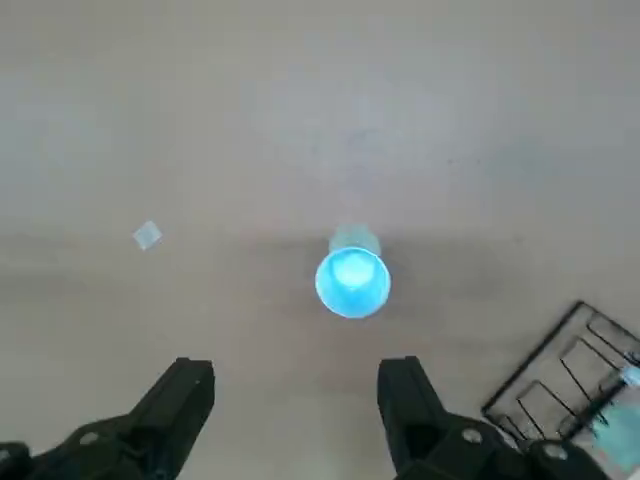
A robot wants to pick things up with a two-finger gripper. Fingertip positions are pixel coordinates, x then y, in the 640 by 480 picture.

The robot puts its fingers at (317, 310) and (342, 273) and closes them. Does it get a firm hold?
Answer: Yes

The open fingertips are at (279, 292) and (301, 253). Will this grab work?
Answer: No

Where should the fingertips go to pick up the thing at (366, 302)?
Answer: [[311, 268], [381, 308]]

